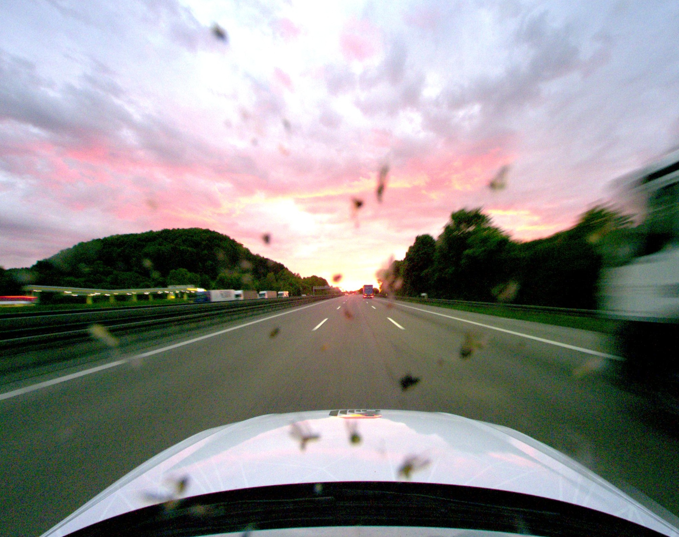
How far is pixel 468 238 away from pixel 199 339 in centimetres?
3198

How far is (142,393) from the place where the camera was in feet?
16.3

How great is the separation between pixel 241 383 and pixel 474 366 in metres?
4.59

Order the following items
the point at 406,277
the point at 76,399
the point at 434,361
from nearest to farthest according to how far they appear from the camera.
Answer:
the point at 76,399
the point at 434,361
the point at 406,277

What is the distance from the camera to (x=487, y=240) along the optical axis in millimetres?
33235

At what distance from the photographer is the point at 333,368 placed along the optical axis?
646cm

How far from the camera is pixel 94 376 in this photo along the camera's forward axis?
6054mm

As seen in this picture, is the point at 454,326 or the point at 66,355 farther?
the point at 454,326

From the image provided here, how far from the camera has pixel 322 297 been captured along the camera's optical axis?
67.7m

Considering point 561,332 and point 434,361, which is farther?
point 561,332

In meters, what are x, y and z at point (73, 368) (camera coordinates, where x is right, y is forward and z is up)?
(-5.71, 6.86, -2.12)

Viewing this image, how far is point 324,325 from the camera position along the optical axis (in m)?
14.9

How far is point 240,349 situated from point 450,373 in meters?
5.83

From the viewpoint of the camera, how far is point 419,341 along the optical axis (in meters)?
9.66

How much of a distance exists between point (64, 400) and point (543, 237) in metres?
32.0

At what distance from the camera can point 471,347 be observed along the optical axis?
27.9ft

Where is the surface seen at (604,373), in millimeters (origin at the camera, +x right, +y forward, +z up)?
(4910, 5511, -1917)

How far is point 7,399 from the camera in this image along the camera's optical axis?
4.89 meters

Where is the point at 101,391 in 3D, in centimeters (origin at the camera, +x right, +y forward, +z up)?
(-388, 516, -198)

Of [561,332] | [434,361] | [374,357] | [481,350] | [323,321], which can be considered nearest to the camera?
[434,361]

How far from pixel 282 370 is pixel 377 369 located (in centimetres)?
191

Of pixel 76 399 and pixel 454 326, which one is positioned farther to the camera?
pixel 454 326

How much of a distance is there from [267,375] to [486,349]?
19.1 feet
